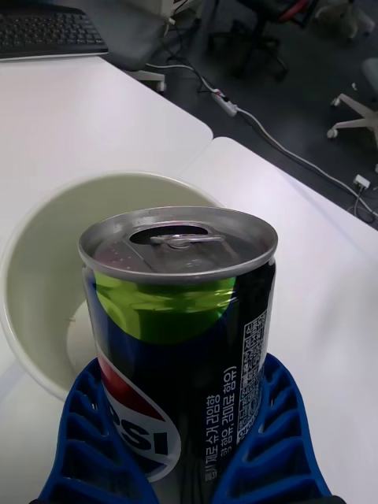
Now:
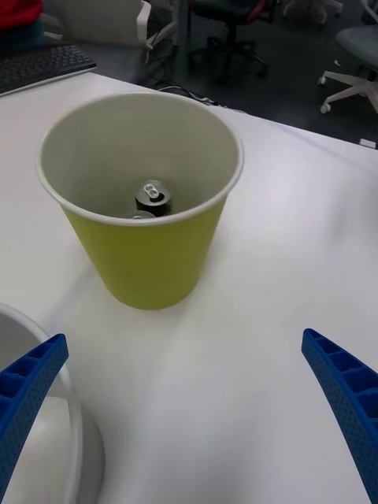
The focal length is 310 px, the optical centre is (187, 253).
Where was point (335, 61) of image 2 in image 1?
[353, 84]
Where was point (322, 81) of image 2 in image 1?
[335, 103]
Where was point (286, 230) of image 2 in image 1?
[274, 316]
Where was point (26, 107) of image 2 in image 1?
[14, 86]
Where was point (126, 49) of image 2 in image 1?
[145, 16]
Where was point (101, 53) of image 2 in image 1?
[116, 12]
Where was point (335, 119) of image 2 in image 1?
[338, 146]
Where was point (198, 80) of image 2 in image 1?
[213, 66]
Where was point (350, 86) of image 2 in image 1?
[361, 117]
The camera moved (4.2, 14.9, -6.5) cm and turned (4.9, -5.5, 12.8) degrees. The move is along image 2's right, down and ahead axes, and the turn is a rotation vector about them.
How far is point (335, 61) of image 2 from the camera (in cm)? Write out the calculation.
Match in image 1: (353, 84)
Lens distortion: small
With the camera's turn undone = (353, 84) rotated by (-4.9, 5.5, -12.8) degrees = (344, 74)
Shift in y = 74 - 61 = 13 px
Pixels from centre = 74 - 253 = -179 px
Depth = (focal length × move down - pixels from centre × move ahead) / shift = (310 × 14.9 - (-179) × (-6.5)) / 13 = (4619 - 1163.5) / 13 = 3455.5 / 13 = 265.8 cm
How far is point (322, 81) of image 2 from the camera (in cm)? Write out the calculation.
Match in image 1: (335, 103)
Lens distortion: small
With the camera's turn undone = (335, 103) rotated by (-4.9, 5.5, -12.8) degrees = (331, 96)
Shift in y = 96 - 81 = 15 px
Pixels from centre = 96 - 253 = -157 px
Depth = (focal length × move down - pixels from centre × move ahead) / shift = (310 × 14.9 - (-157) × (-6.5)) / 15 = (4619 - 1020.5) / 15 = 3598.5 / 15 = 239.9 cm
